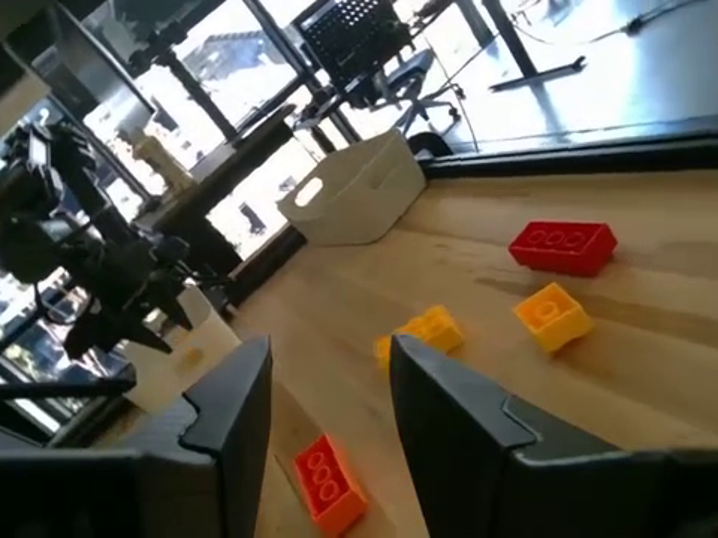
- Need the left-right offset of the red block near (558, 247) wrt the fingertips.
(1) right: 17.8 cm
(2) left: 17.8 cm
- (1) right: 17.8 cm
- Does reaching the small yellow-orange block near (552, 314) mean moving the hand left or right?
(1) right
(2) left
- (1) right
- In the approach direction, what's the distance between the fingertips and the red block near (558, 247)?
(1) 23.1 cm
(2) 8.7 cm
(3) 14.1 cm
- (1) 23.1 cm
- How far are the fingers' ends from the orange block near (332, 493)?
(1) 13.9 cm
(2) 8.1 cm
(3) 23.7 cm
- (3) 23.7 cm
- what is distance of the small yellow-orange block near (552, 314) to the camera
(1) 45.0 cm
(2) 19.2 cm
(3) 12.6 cm
(4) 29.4 cm
- (4) 29.4 cm
